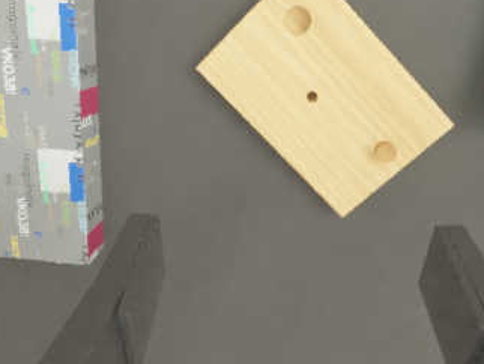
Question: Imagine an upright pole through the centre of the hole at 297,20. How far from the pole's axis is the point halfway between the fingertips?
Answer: 58 mm

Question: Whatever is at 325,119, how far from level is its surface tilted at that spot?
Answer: 0 degrees

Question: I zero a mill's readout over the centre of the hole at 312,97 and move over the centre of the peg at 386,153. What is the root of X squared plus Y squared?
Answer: 43 mm

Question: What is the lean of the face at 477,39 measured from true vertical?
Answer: 90 degrees

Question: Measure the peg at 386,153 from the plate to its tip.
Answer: 7 mm

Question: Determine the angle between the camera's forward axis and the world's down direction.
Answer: 20 degrees

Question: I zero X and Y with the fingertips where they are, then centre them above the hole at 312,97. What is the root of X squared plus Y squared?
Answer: 25 mm

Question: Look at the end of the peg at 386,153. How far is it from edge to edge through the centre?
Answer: 9 mm

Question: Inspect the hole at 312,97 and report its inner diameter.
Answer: 5 mm

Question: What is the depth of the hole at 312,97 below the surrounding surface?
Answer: 10 mm

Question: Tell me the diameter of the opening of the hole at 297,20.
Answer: 13 mm

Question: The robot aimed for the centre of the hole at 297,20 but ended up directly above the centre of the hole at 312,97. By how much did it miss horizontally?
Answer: 35 mm

